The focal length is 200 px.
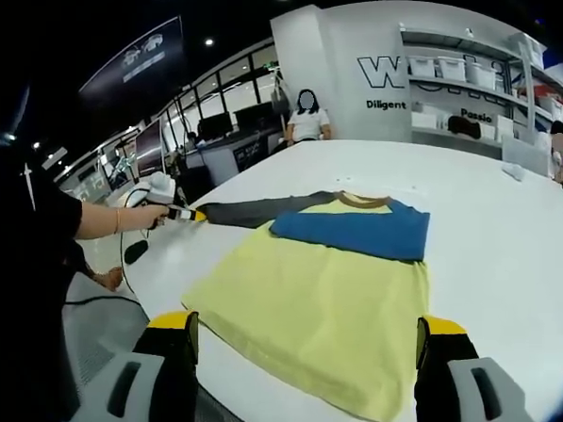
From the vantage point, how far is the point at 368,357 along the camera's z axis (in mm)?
158

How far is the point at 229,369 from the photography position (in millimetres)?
183

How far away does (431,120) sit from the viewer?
1389mm

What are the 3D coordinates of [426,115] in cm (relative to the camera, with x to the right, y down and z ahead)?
(137.2, -98.2, 139.6)

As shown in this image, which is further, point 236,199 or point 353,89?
point 353,89

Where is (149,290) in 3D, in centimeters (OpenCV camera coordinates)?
(-29.4, 16.4, 34.1)

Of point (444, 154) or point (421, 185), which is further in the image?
point (444, 154)

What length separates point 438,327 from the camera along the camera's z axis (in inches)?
2.43

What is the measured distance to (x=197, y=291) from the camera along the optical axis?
30.9cm

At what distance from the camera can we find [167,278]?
0.366m

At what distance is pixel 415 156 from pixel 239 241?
0.738m

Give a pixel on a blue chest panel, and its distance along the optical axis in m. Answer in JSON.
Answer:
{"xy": [359, 227], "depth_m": 0.357}

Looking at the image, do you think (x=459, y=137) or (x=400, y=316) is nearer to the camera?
(x=400, y=316)

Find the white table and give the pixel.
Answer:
(515, 263)

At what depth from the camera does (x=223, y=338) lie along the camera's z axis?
0.737 feet

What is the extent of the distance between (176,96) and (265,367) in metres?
6.313

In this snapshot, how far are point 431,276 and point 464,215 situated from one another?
0.223 meters

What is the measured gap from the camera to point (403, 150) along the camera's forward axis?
75.2 centimetres

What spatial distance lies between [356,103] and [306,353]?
2.768m
